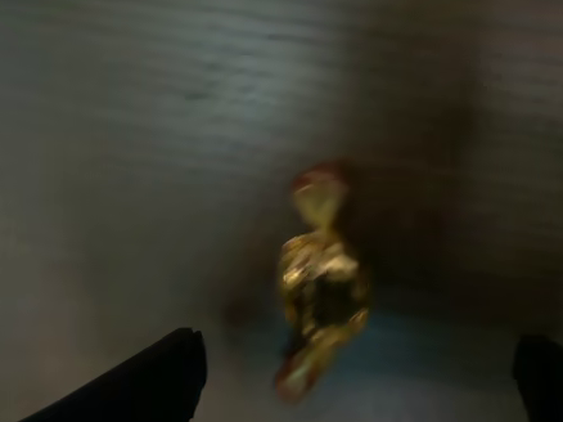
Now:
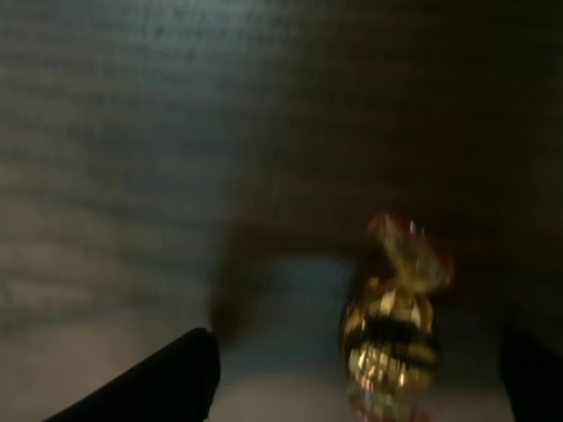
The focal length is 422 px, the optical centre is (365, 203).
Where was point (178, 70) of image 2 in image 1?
out of view
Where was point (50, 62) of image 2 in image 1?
out of view
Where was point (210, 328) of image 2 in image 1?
on the gripper
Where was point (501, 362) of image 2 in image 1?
on the gripper
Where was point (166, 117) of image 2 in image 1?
out of view
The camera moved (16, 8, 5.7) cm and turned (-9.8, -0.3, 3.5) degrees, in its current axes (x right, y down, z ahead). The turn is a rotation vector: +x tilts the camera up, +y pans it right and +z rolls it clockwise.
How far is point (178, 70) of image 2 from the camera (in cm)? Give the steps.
Same point in image 1: out of view, so can't triangulate
Estimated depth ~ 7.4 cm
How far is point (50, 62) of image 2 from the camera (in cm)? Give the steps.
Same point in image 1: out of view, so can't triangulate
Estimated depth ~ 7.5 cm
